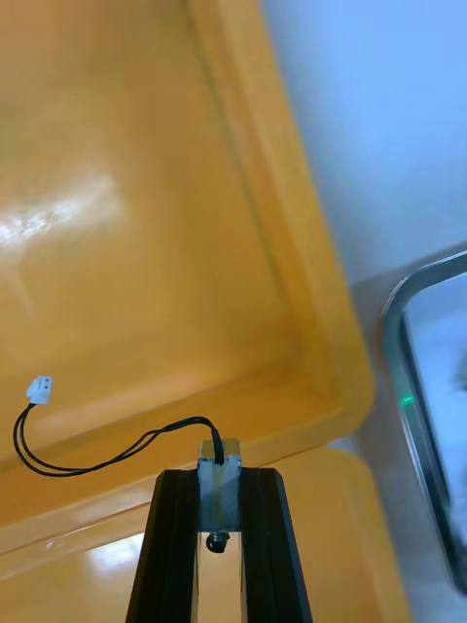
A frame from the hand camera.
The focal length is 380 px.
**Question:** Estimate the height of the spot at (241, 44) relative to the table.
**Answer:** 69 mm

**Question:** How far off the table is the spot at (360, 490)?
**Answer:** 68 mm

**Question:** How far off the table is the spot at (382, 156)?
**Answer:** 0 mm

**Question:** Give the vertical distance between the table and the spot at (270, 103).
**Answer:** 69 mm

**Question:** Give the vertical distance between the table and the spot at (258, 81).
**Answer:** 69 mm

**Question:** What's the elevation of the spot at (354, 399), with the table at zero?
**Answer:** 67 mm

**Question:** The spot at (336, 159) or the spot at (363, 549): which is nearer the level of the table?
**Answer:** the spot at (336, 159)

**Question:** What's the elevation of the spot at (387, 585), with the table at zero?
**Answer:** 67 mm

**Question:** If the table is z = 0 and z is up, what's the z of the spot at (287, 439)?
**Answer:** 67 mm

